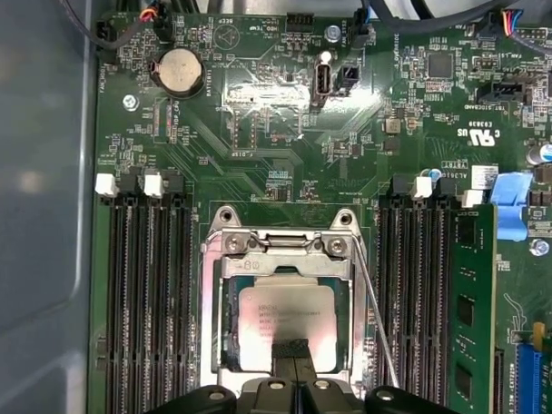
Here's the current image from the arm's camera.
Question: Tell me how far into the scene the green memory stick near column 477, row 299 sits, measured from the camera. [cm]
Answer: About 14.5 cm.

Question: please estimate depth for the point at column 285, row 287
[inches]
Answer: That's 6.3 in.

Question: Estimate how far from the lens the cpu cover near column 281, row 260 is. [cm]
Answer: Roughly 16.2 cm from the viewpoint.

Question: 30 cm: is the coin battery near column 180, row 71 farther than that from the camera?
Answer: no

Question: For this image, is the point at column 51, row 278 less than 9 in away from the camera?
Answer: yes

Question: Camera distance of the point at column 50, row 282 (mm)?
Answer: 139 mm from the camera.

